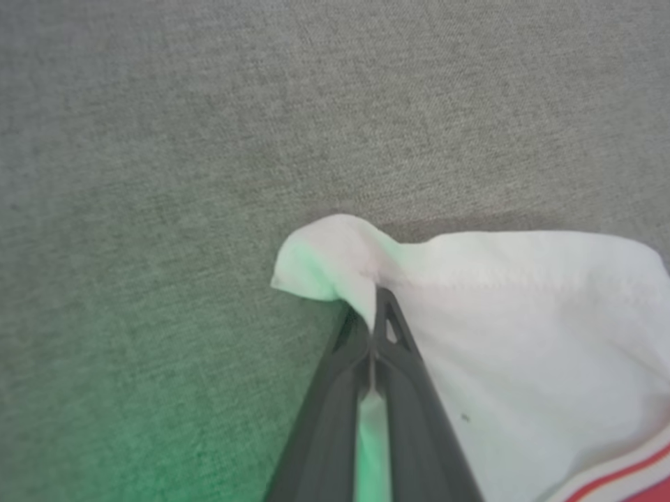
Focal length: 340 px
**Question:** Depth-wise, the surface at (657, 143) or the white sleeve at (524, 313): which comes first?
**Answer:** Should be the white sleeve at (524, 313).

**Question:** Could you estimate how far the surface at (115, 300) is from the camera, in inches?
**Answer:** Depth: 4.2in.

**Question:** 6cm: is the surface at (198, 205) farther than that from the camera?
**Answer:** Yes.

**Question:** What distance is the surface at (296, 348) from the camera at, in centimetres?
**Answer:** The surface at (296, 348) sits about 10.9cm away.

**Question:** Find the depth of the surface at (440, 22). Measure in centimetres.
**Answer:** Roughly 12.5cm from the viewpoint.

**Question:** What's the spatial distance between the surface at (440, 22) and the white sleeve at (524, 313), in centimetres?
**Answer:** It comes to 11.4cm.

